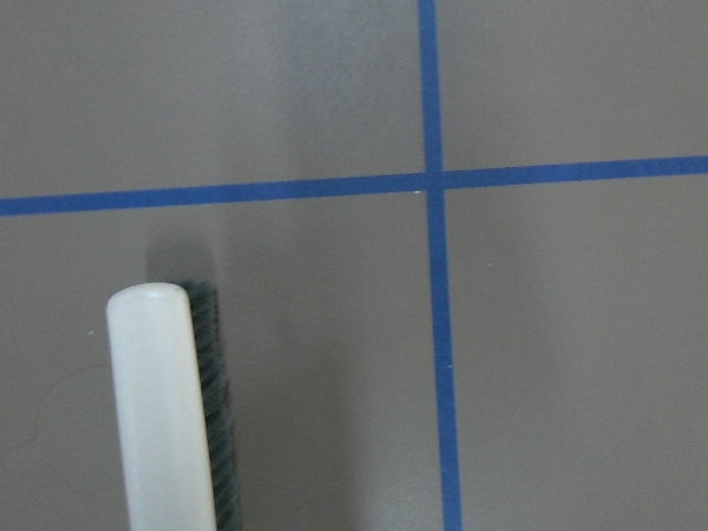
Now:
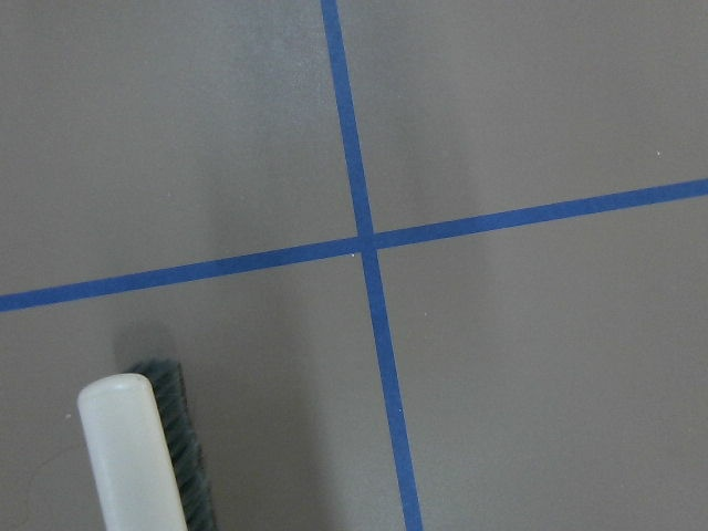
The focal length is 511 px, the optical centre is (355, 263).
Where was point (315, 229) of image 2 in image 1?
[379, 160]
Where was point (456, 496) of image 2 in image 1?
[502, 468]
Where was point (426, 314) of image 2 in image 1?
[490, 265]
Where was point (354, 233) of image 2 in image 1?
[421, 169]
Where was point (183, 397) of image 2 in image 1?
[216, 325]
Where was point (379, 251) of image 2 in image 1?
[447, 191]
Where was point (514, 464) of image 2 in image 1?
[571, 441]
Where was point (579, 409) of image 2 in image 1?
[650, 389]
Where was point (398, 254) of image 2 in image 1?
[467, 197]
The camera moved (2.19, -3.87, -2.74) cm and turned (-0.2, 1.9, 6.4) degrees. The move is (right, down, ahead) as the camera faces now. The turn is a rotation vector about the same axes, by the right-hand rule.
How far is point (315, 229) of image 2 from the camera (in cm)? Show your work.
Match in image 1: (379, 160)
Lens distortion: small
Without the rotation = (379, 160) rotated by (0.2, -1.9, -6.4) degrees = (350, 157)
Disparity in y = 157 - 229 = -72 px
Pixels from centre = 157 - 263 = -106 px
Depth = (focal length × move down - pixels from centre × move ahead) / disparity = (511 × (-3.87) - (-106) × (-2.74)) / (-72) = (-1977.57 - 290.44) / (-72) = -2268.01 / (-72) = 31.5 cm
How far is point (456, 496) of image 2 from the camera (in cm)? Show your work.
Match in image 1: (502, 468)
Lens distortion: small
Without the rotation = (502, 468) rotated by (0.2, -1.9, -6.4) degrees = (505, 447)
Disparity in x = 505 - 456 = 49 px
Pixels from centre = 505 - 355 = 150 px
Depth = (focal length × move right - pixels from centre × move ahead) / disparity = (511 × 2.19 - 150 × (-2.74)) / 49 = (1119.09 - (-411)) / 49 = 1530.09 / 49 = 31.2 cm
